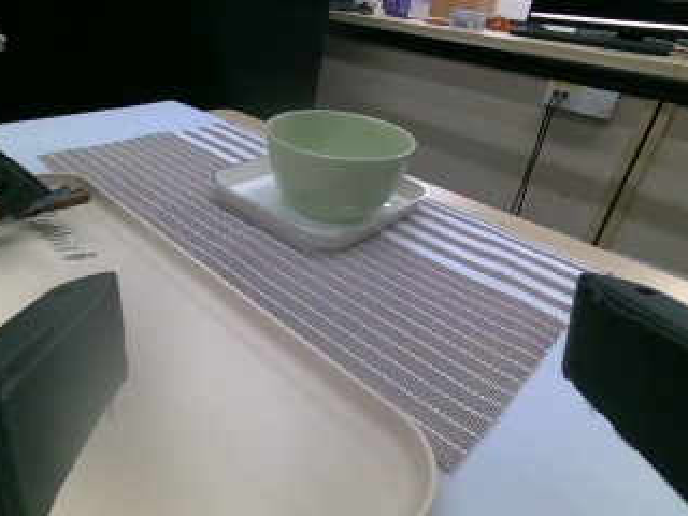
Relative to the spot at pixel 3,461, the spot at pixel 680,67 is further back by 1081 millimeters.
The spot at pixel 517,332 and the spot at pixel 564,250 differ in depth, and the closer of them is the spot at pixel 517,332.
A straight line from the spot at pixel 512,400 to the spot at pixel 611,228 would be 1375 millimeters long.
